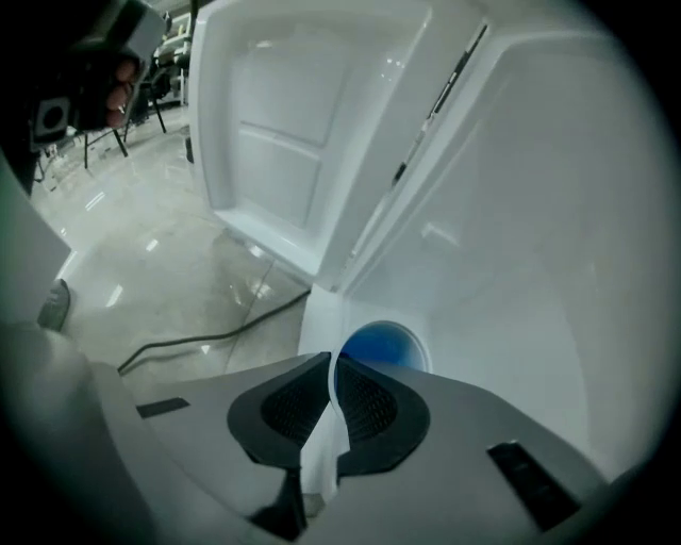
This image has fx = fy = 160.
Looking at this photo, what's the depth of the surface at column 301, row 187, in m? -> 0.19
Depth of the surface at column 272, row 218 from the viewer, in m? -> 0.25
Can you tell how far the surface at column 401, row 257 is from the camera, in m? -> 0.15
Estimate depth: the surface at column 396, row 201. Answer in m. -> 0.12
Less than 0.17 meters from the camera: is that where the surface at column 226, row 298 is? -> no
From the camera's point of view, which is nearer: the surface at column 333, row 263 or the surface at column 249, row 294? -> surface at column 333, row 263
